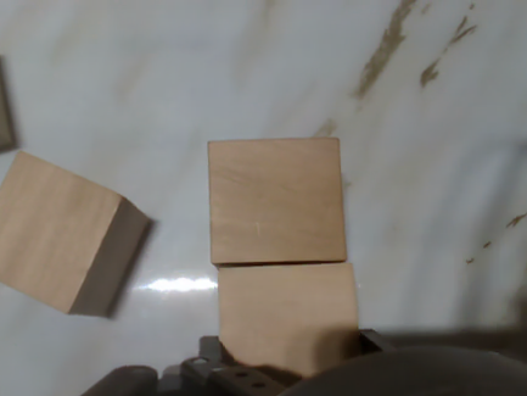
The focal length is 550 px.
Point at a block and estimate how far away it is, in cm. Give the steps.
Location: (61, 229)
Opposite edges: (31, 295), (86, 180)
Span in pixels = √((86 - 31)² + (295 - 180)²) = 127 px
Actual span ≈ 4.9 cm
Depth = focal length × actual span / span in pixels = 550 × 4.9 / 127 = 21.2 cm
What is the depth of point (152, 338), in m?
0.251
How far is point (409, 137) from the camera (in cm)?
25.4
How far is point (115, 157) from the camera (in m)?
0.267
